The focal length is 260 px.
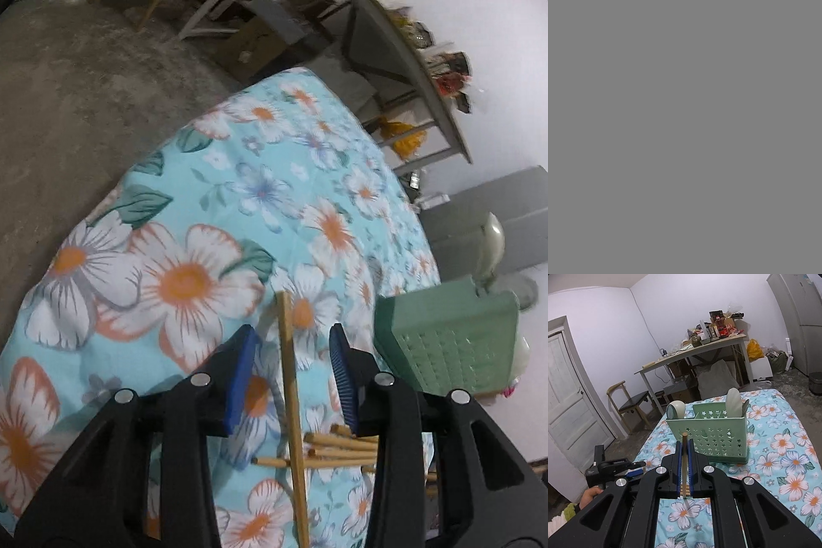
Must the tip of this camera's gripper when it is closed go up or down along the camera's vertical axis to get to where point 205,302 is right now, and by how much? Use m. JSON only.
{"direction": "up", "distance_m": 0.020}

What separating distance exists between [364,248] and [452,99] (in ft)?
7.163

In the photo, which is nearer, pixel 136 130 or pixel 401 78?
pixel 136 130

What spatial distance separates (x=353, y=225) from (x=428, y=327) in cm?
11.4

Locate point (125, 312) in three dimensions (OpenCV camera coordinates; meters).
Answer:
(-0.057, 0.015, 0.087)

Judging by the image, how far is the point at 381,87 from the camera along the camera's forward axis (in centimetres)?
132.2

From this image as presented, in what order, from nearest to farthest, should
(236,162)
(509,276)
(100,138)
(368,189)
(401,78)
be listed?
(236,162), (368,189), (100,138), (401,78), (509,276)

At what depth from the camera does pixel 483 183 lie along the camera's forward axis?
1.680 metres

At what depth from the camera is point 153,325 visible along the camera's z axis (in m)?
0.091

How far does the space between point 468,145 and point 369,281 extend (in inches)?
90.99

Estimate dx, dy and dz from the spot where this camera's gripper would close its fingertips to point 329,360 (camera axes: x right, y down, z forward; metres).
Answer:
(0.026, 0.025, 0.029)

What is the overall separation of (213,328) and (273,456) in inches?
3.00

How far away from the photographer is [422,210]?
6.703ft

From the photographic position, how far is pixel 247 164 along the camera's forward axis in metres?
0.158

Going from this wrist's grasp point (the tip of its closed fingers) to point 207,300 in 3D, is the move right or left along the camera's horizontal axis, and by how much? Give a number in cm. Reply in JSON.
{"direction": "left", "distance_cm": 3.7}

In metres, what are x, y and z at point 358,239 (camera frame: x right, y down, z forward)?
(0.074, -0.030, 0.218)

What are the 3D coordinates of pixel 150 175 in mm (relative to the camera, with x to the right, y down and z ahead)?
(-64, -49, 115)

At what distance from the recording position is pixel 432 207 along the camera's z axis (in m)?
1.979

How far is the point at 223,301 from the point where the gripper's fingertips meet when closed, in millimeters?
43

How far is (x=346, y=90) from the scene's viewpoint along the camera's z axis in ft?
3.539

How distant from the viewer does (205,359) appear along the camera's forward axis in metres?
0.099

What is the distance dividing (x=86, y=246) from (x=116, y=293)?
1.00 inches

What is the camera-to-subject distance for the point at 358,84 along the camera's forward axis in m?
1.054

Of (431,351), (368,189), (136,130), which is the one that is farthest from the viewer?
(136,130)

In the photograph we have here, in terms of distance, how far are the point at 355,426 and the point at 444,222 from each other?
2.267 m

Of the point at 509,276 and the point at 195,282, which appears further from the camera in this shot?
the point at 509,276

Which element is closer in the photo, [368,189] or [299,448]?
[299,448]
